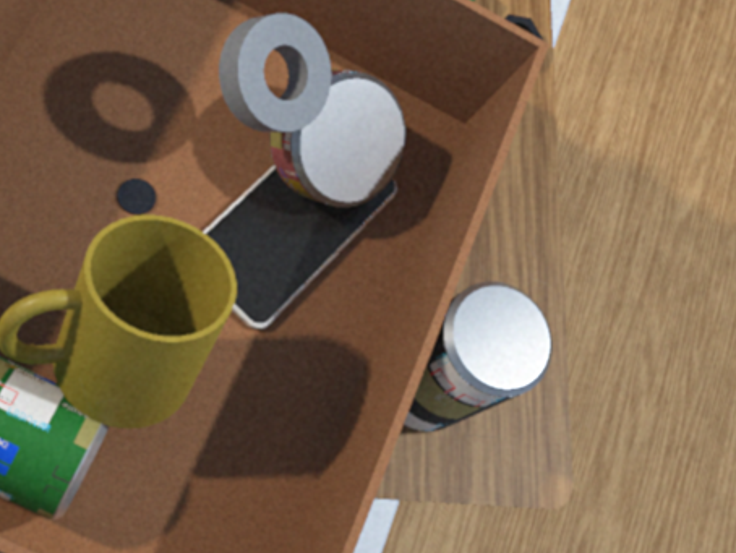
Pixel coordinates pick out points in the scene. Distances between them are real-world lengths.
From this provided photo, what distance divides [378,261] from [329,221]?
0.141 ft

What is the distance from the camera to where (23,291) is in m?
0.674

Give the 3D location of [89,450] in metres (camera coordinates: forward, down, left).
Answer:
(0.596, 0.090, 0.145)

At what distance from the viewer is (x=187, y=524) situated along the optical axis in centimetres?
66.5

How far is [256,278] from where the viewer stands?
0.714m

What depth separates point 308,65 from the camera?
0.660 meters

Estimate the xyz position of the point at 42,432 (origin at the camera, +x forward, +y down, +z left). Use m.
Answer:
(0.590, 0.080, 0.168)

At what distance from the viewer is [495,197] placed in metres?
0.800

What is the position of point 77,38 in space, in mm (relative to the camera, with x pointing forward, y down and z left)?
(731, -154, 189)

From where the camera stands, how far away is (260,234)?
723mm

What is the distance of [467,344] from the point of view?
0.623 m

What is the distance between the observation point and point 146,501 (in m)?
0.662

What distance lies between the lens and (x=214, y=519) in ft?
2.202
